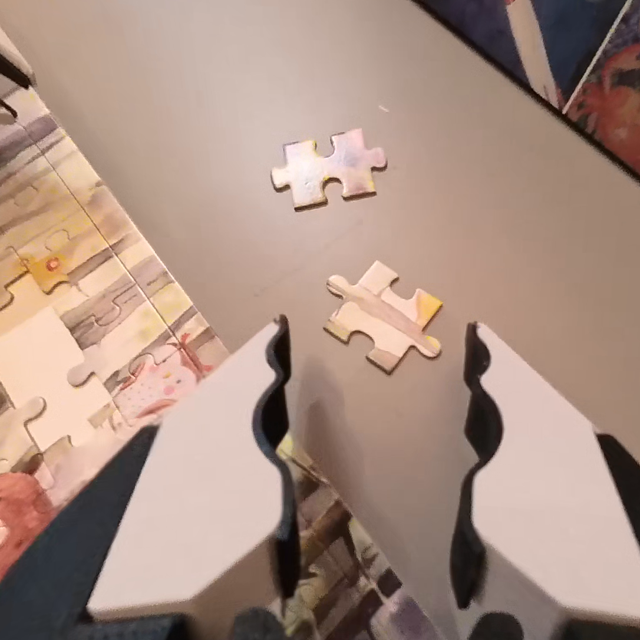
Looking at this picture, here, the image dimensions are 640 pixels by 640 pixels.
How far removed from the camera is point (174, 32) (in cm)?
24.5

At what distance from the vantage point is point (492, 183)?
0.190 meters

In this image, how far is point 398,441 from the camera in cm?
16.2

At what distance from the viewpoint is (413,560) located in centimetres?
14.7

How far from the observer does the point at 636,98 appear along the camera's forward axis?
167 millimetres

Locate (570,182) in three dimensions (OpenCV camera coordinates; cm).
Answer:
(10.1, -5.3, 18.4)

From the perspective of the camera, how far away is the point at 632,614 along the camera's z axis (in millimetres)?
53

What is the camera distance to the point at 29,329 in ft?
0.664

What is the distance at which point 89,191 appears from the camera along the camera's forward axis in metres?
0.221

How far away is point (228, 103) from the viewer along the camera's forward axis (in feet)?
0.740

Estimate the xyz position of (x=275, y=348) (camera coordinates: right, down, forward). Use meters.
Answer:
(-0.010, 0.008, 0.122)

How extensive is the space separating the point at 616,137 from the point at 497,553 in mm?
180

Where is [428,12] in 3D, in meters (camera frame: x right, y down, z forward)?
(0.052, -0.136, 0.225)
